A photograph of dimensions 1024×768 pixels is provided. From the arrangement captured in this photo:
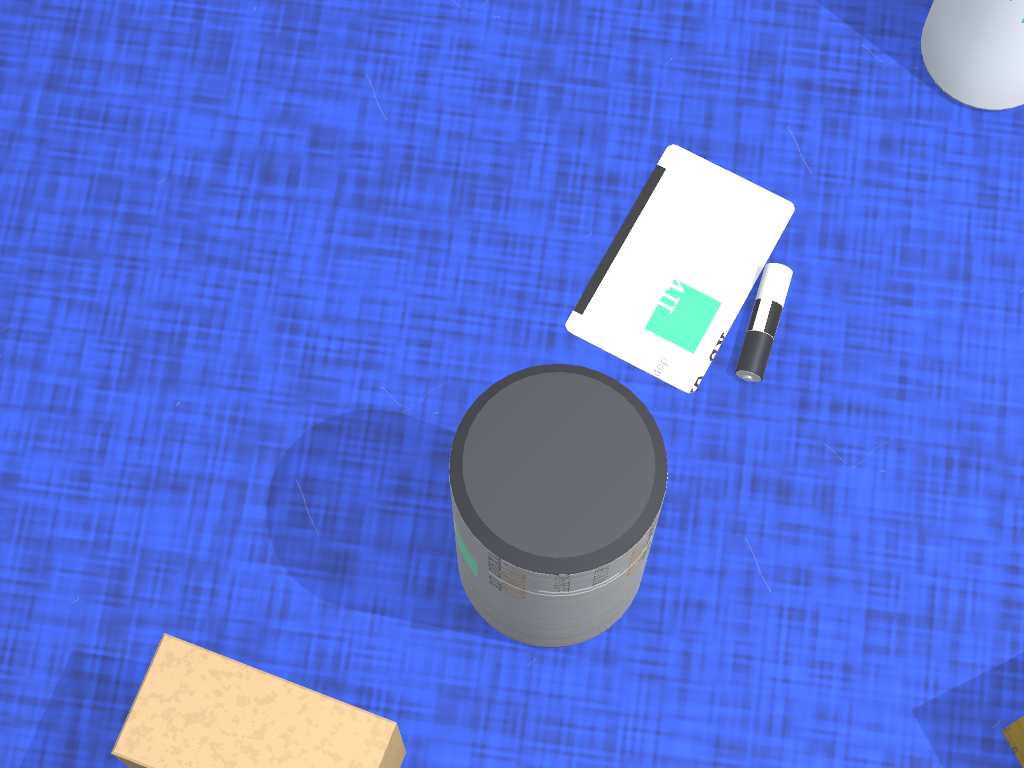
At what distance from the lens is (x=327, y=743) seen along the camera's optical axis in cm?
64.9

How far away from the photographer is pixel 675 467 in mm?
747

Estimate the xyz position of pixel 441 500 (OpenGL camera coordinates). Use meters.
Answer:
(-0.025, -0.042, -0.743)

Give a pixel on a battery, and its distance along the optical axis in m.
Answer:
[763, 322], 0.754 m

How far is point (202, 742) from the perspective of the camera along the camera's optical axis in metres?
0.65

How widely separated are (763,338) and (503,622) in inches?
5.67

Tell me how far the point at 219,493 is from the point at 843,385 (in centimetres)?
23.0

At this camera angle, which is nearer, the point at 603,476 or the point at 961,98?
the point at 603,476

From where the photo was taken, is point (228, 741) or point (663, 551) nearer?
point (228, 741)

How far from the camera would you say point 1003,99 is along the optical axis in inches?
30.65

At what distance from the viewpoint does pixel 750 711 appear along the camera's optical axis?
28.34 inches

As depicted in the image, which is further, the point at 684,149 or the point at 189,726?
the point at 684,149

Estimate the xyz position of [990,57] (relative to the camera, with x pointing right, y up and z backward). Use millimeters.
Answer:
(173, 118, -750)

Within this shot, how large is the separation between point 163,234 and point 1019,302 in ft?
1.05

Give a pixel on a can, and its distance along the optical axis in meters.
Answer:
[555,502], 0.617 meters

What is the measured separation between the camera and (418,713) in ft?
2.36

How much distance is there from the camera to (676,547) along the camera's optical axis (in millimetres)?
738

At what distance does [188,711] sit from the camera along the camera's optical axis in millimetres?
652

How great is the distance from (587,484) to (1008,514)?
0.20 metres
